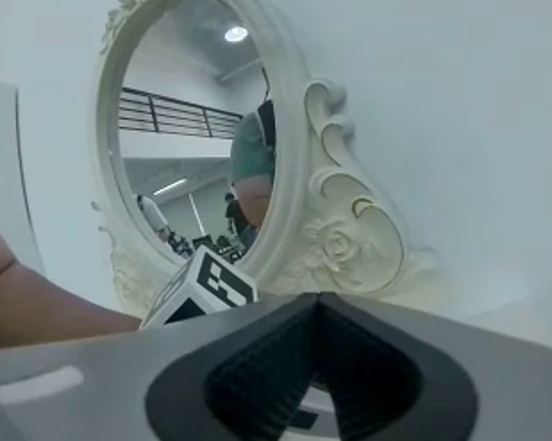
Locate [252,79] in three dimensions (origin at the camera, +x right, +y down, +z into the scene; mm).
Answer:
(-45, -232, 411)

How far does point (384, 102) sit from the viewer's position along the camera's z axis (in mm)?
326

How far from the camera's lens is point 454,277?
34.8cm

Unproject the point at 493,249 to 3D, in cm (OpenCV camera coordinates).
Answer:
(30.5, 5.6, 31.7)

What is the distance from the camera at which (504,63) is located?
0.246 metres

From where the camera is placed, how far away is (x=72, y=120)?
0.563 metres

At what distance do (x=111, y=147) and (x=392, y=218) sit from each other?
594 millimetres

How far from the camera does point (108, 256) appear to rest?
59.9 cm

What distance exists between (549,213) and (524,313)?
0.162 m

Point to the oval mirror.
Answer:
(188, 133)

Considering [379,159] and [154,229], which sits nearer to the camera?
[379,159]

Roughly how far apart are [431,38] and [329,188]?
0.856 ft

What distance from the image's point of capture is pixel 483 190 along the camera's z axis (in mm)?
305

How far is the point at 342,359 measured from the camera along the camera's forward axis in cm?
9.6

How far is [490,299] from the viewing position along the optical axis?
0.335 metres

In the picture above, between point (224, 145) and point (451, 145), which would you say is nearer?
point (451, 145)

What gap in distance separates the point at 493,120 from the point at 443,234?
0.177 metres
